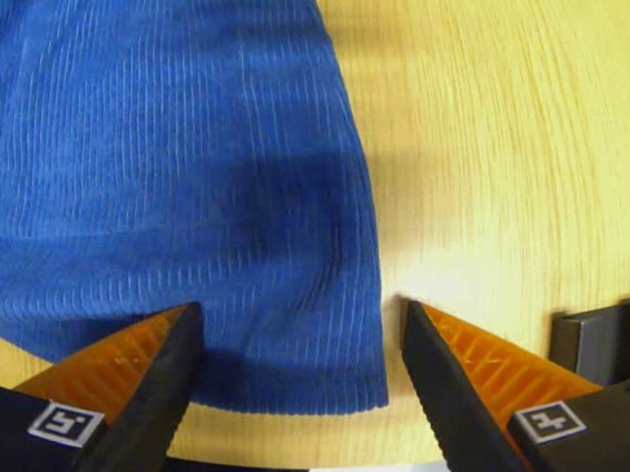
- distance from camera to point <39, 53> (centimeters): 13.7
- true distance point <533, 140> to point <448, 115> (centimeters): 3.8
- d(point <197, 117>, point <39, 53>) (centimeters): 8.9
- camera-to-point <505, 75> distance (centimeters): 14.8
- point <197, 117> z-depth (centimeters): 14.2
